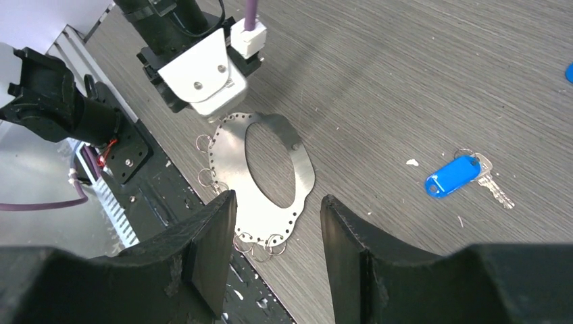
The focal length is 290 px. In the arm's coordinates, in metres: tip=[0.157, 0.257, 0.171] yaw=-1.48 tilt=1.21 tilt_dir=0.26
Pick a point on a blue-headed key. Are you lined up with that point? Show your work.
Blue-headed key: pixel (454, 175)
Spot straight below the gripper: (343, 226)
Error right in the image ≈ 0.102 m
Error up in the image ≈ 0.039 m
Image right, in the arm's axes = (cos(yaw), sin(yaw)) = (cos(-1.48), sin(-1.48)) = (0.091, -0.996)
Image up, in the arm's axes = (-sin(yaw), cos(yaw)) = (0.996, 0.091)
Move = error right × image right + error up × image up = 0.102 × (0.091, -0.996) + 0.039 × (0.996, 0.091) = (0.048, -0.098) m
Goal = tip + move = (0.157, 0.257) + (0.048, -0.098) = (0.205, 0.159) m
Length of the move = √(0.048² + (-0.098)²) = 0.109 m
Lined up (within 0.02 m)? 0.109 ≥ 0.02, so no
